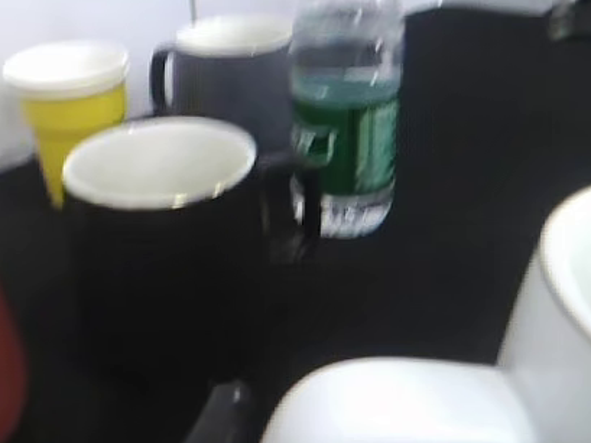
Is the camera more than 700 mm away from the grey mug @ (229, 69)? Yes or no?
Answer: no
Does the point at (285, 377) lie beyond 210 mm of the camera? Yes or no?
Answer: yes
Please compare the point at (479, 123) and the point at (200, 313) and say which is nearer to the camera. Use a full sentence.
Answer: Of the two, the point at (479, 123) and the point at (200, 313), the one nearest the camera is the point at (200, 313).
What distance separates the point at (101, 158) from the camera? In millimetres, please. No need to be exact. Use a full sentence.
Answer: The distance between the lens and the point at (101, 158) is 311 mm.
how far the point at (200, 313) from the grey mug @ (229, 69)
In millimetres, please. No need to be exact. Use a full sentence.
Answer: Taking depth into account, the point at (200, 313) and the grey mug @ (229, 69) are 208 mm apart.
